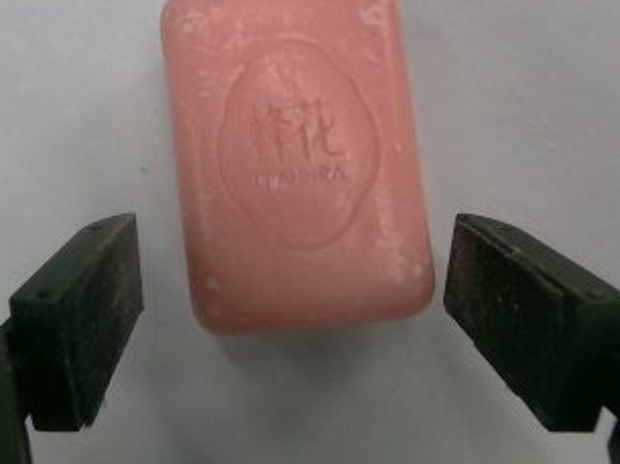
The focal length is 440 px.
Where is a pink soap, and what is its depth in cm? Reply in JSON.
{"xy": [297, 153], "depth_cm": 8.9}
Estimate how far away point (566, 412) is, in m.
0.066
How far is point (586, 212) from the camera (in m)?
0.114
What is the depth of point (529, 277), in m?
0.070
